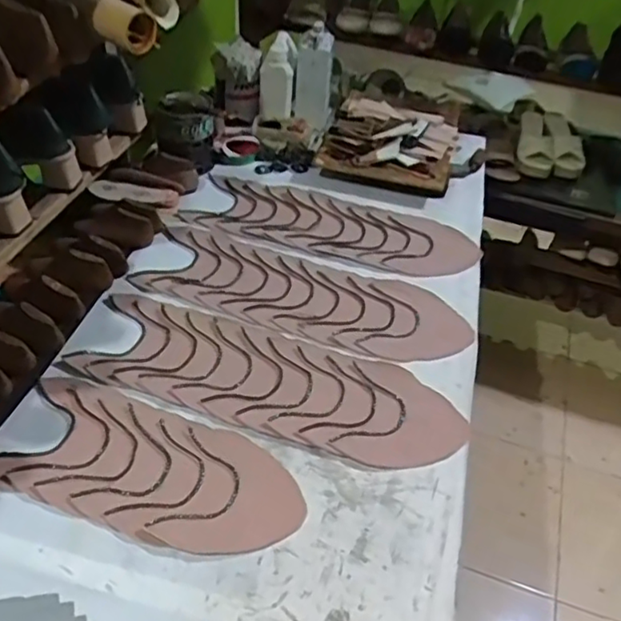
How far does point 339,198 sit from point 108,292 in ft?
1.529

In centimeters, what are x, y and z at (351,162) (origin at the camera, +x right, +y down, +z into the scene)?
(7.9, -28.4, 119.5)

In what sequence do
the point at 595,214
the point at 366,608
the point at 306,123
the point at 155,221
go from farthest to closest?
1. the point at 595,214
2. the point at 306,123
3. the point at 155,221
4. the point at 366,608

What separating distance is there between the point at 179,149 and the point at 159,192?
132 millimetres

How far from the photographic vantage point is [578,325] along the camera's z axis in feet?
6.869

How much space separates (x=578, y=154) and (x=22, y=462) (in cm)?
140.0

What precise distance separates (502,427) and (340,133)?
39.09 inches

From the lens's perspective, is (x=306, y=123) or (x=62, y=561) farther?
(x=306, y=123)

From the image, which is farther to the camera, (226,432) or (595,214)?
(595,214)

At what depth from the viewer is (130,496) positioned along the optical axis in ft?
2.371

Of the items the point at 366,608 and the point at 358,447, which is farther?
the point at 358,447

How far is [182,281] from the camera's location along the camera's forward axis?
989 millimetres

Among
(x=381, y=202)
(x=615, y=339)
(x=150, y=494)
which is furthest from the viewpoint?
(x=615, y=339)

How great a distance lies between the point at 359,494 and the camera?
0.747 metres

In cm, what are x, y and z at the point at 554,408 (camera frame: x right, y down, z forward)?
(73.3, 29.4, 186.3)

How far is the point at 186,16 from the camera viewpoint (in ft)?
6.585

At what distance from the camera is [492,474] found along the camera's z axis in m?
1.659

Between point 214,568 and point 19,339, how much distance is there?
0.402 metres

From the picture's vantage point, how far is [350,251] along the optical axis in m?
1.073

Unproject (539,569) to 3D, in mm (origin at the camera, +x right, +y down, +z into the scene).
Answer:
(549, 620, 1488)

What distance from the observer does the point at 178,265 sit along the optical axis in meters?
1.021

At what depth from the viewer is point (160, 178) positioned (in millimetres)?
1126

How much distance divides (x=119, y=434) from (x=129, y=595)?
200 mm
